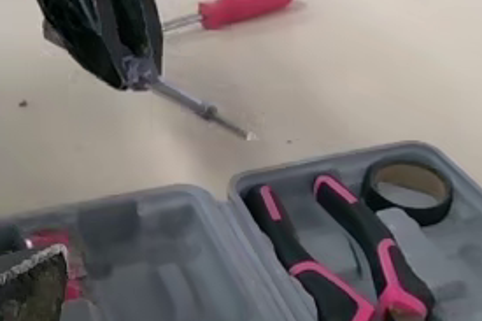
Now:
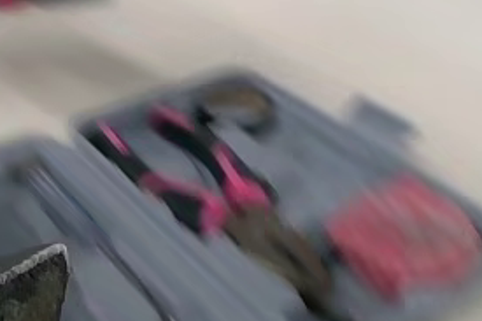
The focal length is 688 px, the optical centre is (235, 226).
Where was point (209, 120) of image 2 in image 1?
[378, 201]
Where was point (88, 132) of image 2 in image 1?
[250, 193]
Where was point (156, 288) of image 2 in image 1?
out of view
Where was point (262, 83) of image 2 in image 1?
[443, 164]
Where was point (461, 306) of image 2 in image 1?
out of view
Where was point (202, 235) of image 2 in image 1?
out of view
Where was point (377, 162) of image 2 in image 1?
out of view
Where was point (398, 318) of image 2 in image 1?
out of view
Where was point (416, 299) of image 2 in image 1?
out of view
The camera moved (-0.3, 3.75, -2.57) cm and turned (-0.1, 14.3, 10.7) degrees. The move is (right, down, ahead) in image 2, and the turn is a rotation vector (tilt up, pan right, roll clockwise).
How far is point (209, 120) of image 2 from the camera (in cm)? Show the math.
Match in image 1: (378, 201)
Lens distortion: small
With the camera's turn undone = (378, 201) rotated by (0.1, -14.3, -10.7) degrees = (198, 191)
Parallax in y = 191 - 120 = 71 px
Pixels from centre = 191 - 226 = -35 px
Depth = (focal length * move down - pixels from centre * move ahead) / parallax = (688 * 3.75 - (-35) * (-2.57)) / 71 = (2580 - 89.95) / 71 = 2490.05 / 71 = 35.1 cm
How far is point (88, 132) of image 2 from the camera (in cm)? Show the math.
Match in image 1: (250, 193)
Lens distortion: small
With the camera's turn undone = (250, 193) rotated by (0.1, -14.3, -10.7) degrees = (70, 205)
Parallax in y = 205 - 132 = 73 px
Pixels from centre = 205 - 226 = -21 px
Depth = (focal length * move down - pixels from centre * move ahead) / parallax = (688 * 3.75 - (-21) * (-2.57)) / 73 = (2580 - 53.97) / 73 = 2526.03 / 73 = 34.6 cm
